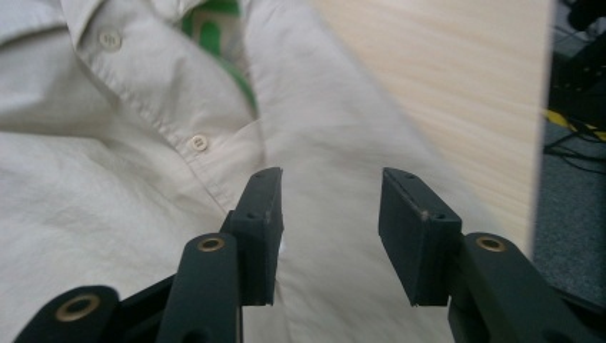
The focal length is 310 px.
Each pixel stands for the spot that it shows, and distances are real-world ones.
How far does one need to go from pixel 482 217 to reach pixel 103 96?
0.842 feet

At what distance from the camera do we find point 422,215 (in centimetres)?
7.1

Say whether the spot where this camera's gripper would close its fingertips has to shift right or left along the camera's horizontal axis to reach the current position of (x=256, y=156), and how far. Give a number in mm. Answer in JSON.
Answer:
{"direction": "left", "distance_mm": 35}

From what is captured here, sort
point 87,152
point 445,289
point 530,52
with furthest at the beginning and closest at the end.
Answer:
point 530,52, point 87,152, point 445,289

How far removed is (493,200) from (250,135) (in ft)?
0.531

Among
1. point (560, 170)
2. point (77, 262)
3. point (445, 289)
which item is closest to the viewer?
point (445, 289)

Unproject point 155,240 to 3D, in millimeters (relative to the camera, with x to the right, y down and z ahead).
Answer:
(-73, 34, 153)

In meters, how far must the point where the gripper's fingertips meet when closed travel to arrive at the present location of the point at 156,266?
0.093

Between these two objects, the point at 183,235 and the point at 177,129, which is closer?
the point at 183,235

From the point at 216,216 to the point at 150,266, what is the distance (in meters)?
0.041

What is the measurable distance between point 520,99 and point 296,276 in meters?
0.230

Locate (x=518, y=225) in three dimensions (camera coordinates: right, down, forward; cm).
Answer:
(13.6, 3.4, 19.5)

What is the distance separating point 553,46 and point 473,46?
1.373 meters

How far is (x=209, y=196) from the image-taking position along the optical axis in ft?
0.595

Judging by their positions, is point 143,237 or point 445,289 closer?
point 445,289

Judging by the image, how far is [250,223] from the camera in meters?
0.069

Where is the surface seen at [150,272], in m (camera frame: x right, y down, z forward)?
(-0.071, 0.047, 0.144)

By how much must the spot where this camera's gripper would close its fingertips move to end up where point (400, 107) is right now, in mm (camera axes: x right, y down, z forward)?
(64, -54, 119)

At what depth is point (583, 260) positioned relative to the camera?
2.910ft

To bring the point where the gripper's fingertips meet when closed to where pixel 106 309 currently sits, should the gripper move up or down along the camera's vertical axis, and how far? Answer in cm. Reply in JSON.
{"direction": "down", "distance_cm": 1.7}

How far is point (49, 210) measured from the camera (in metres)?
0.161

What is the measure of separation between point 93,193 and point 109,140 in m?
0.041

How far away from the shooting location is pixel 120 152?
185 mm

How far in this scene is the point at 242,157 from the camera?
0.588 feet

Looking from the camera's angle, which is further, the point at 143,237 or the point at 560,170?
the point at 560,170

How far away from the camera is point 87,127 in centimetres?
19.7

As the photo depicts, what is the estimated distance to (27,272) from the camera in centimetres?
15.5
